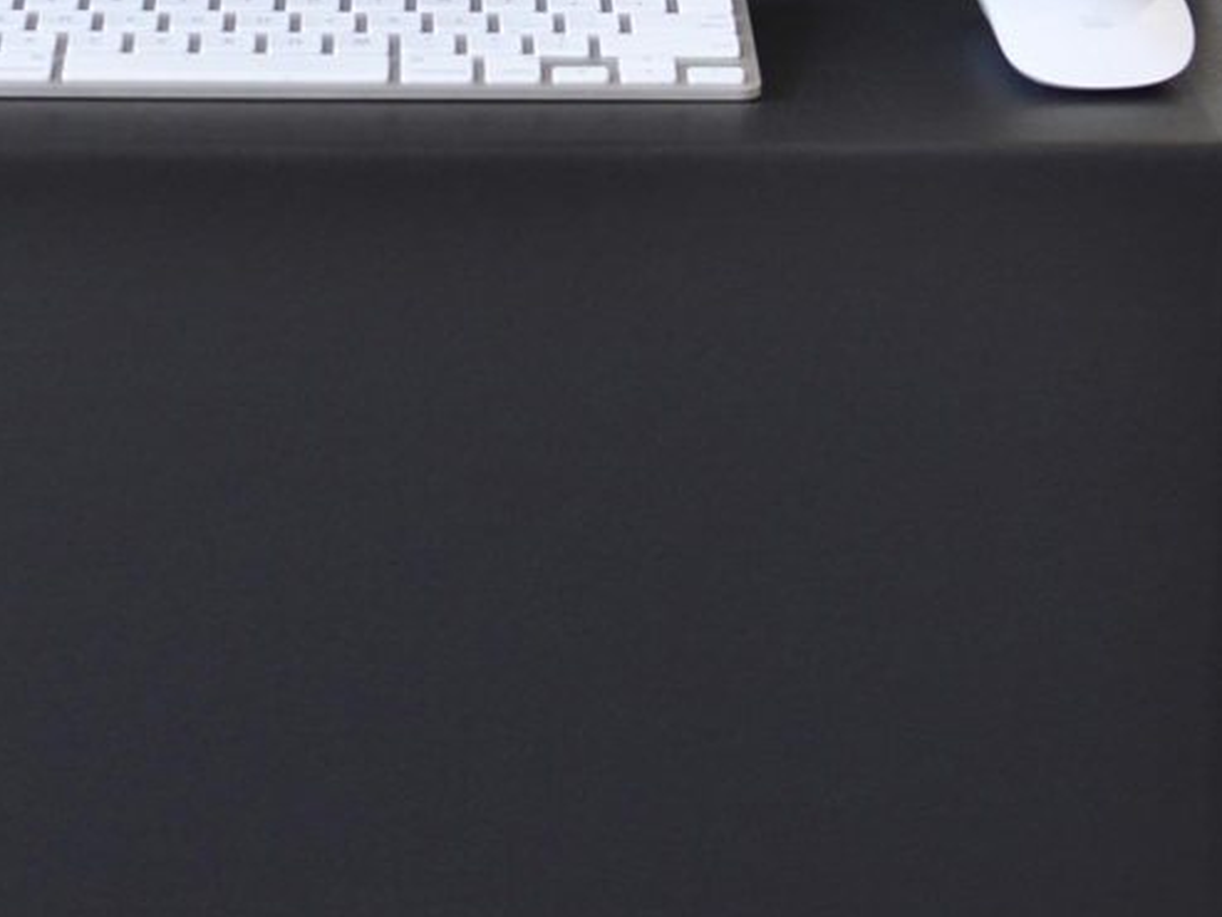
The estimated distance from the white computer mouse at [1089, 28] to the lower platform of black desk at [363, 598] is 0.3 metres.
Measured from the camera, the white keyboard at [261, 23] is 1.4 metres away.
